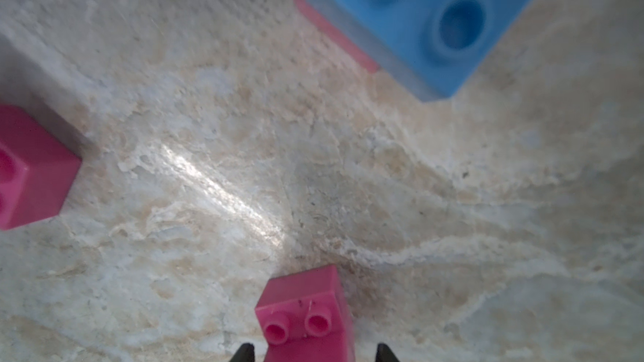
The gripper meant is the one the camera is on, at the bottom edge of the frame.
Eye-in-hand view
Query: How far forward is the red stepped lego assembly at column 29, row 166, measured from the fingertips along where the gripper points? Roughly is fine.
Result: 2 centimetres
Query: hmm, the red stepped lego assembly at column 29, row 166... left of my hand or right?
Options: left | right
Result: left
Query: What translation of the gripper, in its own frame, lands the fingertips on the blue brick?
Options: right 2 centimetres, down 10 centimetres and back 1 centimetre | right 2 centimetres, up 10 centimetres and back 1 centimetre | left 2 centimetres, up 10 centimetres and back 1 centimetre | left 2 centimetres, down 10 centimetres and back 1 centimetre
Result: right 2 centimetres, up 10 centimetres and back 1 centimetre
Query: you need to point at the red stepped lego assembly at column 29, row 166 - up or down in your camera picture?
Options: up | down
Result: up
